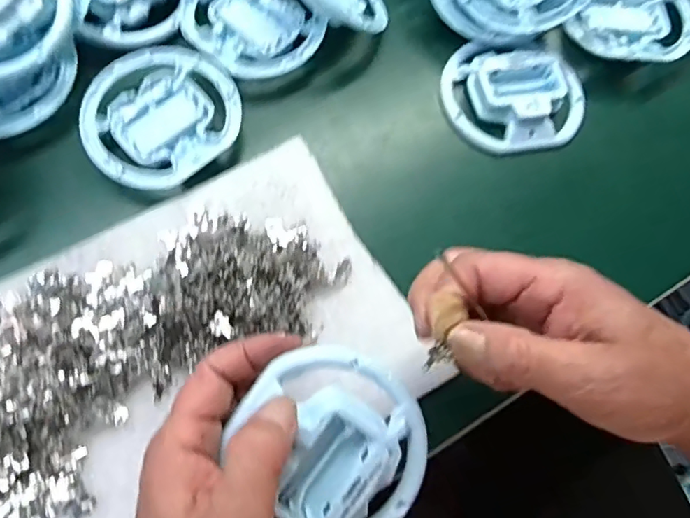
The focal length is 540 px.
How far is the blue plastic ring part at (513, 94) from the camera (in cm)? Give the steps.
Endpoints: (439, 100), (585, 100)
True size ≈ 10.8 cm
Size in pixels = 585 − 439 = 146 px
Depth = focal length × true size / size in pixels = 540 × 10.8 / 146 = 39.9 cm
